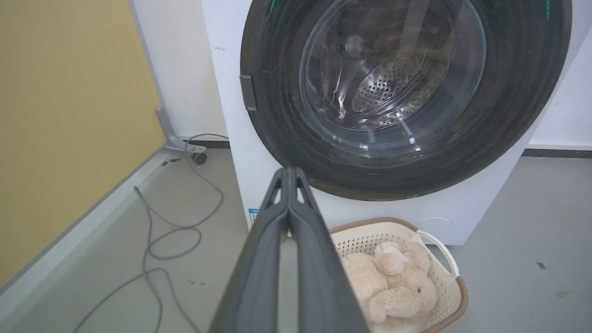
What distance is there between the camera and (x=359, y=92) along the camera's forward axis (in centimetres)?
45.6

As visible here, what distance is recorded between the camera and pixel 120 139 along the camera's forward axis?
0.838 metres

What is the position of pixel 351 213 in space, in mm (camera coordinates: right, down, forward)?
(145, 137, 579)

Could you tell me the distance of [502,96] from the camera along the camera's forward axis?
0.349 meters

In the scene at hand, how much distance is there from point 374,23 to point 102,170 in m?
0.940

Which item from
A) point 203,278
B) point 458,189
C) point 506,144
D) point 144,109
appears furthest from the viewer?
point 144,109

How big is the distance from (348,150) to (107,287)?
0.733 meters

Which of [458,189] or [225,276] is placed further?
[225,276]

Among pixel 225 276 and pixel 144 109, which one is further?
pixel 144 109

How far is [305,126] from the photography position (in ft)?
1.490

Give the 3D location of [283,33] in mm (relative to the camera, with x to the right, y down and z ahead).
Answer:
(-17, -195, 345)

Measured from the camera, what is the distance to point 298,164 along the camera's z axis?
18.48 inches

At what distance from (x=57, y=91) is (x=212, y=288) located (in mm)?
703

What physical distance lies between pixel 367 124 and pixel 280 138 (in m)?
0.192

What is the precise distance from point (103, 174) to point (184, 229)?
1.177ft

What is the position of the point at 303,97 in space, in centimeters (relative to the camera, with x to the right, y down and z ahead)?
(1.8, -12.3, 44.0)

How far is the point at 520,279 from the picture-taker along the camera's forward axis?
0.562 meters

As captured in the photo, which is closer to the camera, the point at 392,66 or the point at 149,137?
the point at 392,66

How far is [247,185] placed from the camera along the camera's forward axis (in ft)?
1.851

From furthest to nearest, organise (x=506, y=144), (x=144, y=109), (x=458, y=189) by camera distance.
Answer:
(x=144, y=109) → (x=458, y=189) → (x=506, y=144)

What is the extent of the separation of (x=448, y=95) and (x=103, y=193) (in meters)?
1.061

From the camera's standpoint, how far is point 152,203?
0.864 metres

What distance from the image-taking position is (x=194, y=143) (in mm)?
1164
